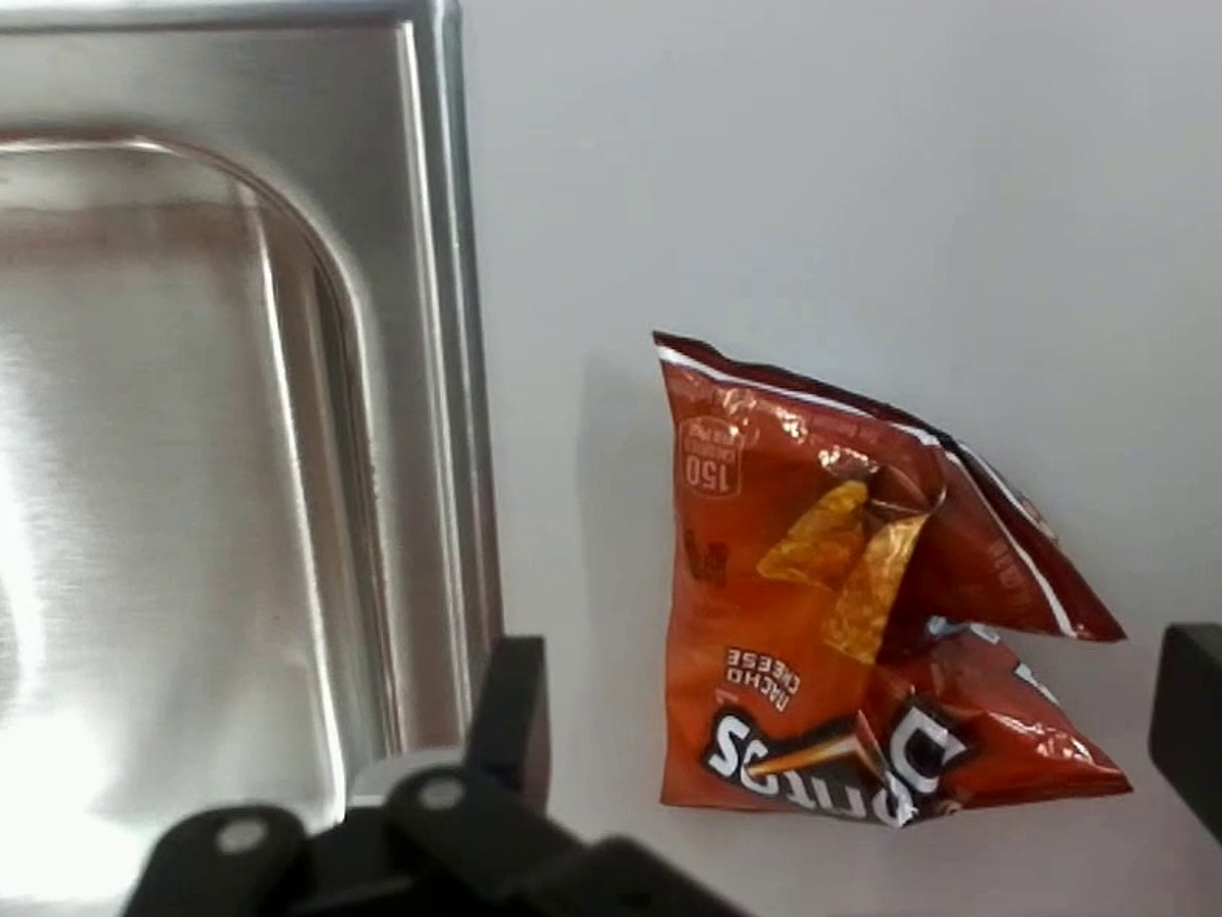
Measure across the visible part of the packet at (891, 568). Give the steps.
Physical span ≈ 10.7 cm
Edges: (889, 406), (896, 828)
Apparent span = √((896 − 889)² + (828 − 406)²) = 422 px
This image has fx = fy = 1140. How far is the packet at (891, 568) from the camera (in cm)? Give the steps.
Depth = focal length × physical span / apparent span = 1140 × 10.7 / 422 = 28.9 cm
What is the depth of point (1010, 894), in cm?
42.4
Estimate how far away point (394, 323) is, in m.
0.293
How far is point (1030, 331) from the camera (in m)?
0.334
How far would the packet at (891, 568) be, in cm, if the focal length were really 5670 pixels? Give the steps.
Depth = focal length × physical span / apparent span = 5670 × 10.7 / 422 = 143.8 cm
